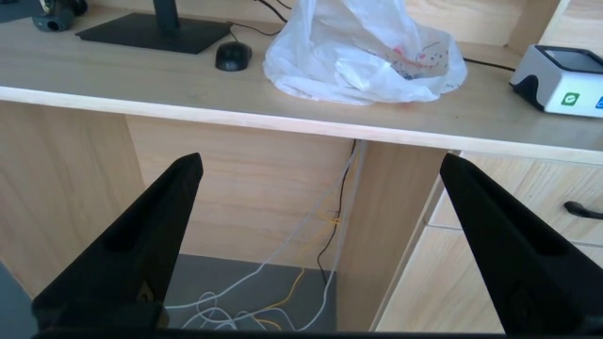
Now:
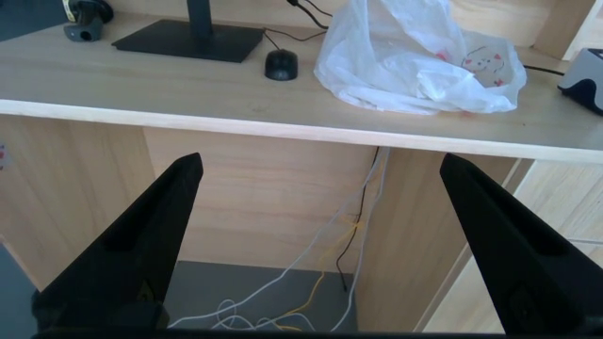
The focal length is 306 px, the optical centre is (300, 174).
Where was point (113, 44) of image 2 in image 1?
[77, 34]
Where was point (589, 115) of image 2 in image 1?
[532, 110]
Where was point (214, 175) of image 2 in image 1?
hidden
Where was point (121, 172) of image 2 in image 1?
[100, 161]
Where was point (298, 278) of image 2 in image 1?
[278, 273]
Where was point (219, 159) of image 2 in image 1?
[199, 152]
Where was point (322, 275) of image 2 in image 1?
[302, 271]
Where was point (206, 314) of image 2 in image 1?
[186, 305]
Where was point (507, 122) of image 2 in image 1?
[442, 115]
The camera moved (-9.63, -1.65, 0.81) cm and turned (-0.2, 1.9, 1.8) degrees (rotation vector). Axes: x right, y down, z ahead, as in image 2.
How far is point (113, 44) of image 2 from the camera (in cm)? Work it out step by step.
Same point in image 1: (77, 34)
Lens distortion: small
Without the rotation = (77, 34) rotated by (0.2, -1.9, -1.8) degrees = (56, 37)
Disparity in x = 56 - 113 = -57 px
Pixels from centre = 56 - 300 = -244 px
Depth = (focal length · move right - pixels from centre · move ahead) / disparity = (306 · (-9.63) - (-244) · 0.81) / (-57) = (-2946.78 - (-197.64)) / (-57) = -2749.14 / (-57) = 48.2 cm
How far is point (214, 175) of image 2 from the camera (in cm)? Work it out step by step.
Same point in image 1: hidden, so can't triangulate
Depth by eye ≈ 94.2 cm
